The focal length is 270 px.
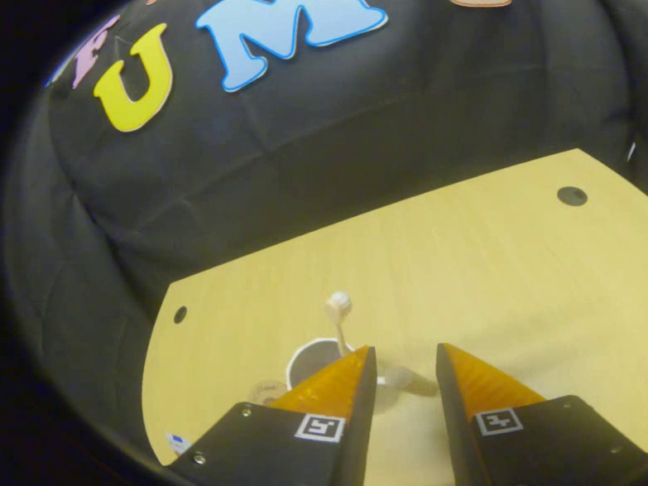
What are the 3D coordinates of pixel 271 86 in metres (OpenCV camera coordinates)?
(-0.128, -0.351, 0.461)

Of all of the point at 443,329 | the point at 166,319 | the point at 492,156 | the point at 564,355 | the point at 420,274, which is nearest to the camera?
the point at 564,355

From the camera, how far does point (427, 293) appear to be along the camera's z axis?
0.347m

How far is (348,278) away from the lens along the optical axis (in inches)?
17.67

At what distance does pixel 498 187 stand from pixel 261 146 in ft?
1.627

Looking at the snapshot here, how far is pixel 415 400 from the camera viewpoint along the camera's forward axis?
245 millimetres

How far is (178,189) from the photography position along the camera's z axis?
66.3 centimetres

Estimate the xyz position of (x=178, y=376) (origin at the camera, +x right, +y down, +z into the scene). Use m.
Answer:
(-0.359, 0.324, 0.483)

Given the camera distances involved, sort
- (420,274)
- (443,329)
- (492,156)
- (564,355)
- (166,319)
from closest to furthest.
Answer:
(564,355) → (443,329) → (420,274) → (492,156) → (166,319)

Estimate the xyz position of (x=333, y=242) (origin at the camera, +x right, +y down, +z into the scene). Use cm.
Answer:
(1.8, -0.3, 54.7)

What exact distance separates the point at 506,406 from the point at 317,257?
1.571 ft

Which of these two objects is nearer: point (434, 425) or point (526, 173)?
point (434, 425)

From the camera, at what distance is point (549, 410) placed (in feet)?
0.162

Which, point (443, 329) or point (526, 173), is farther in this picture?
point (526, 173)

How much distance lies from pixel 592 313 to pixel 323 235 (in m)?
0.508

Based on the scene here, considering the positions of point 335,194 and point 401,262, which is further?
point 335,194

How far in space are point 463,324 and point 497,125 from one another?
494mm

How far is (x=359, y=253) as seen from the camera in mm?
481

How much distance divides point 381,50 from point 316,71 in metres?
0.128

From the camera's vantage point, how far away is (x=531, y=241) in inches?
12.15

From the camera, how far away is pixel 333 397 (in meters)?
0.094

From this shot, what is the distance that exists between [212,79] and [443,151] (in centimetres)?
54.5

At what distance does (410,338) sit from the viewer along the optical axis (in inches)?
12.21
